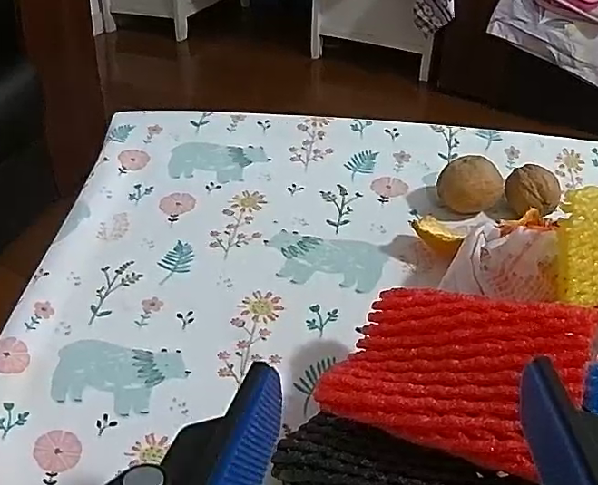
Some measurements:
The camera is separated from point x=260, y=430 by 11 cm.
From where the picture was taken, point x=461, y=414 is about 17 cm away.
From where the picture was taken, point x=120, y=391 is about 24 cm away.
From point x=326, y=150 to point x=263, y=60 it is 144 cm.
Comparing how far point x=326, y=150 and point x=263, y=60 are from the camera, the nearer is point x=326, y=150.
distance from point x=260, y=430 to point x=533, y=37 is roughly 134 cm
